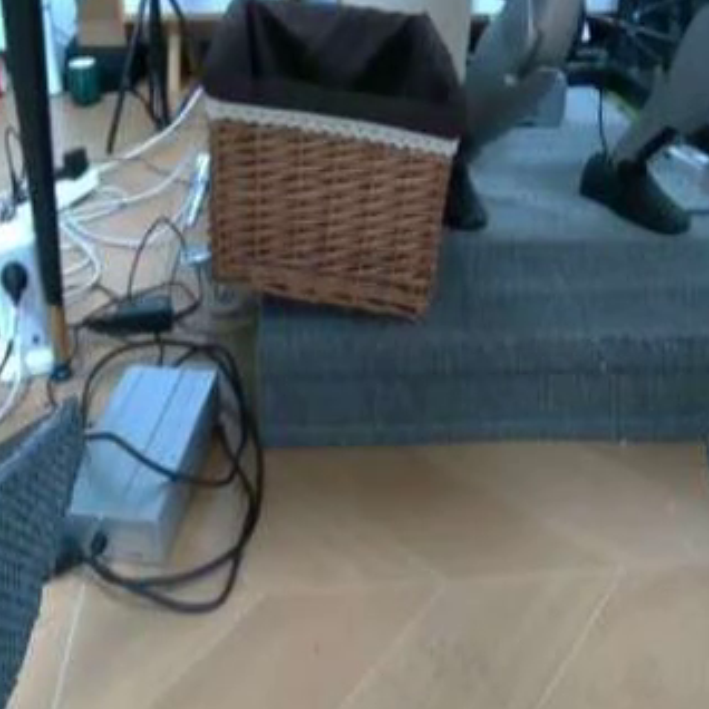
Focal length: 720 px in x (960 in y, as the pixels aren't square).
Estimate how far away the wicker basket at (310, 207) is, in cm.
88.5
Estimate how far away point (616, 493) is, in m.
0.882
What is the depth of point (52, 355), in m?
1.077
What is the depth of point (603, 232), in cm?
113.5
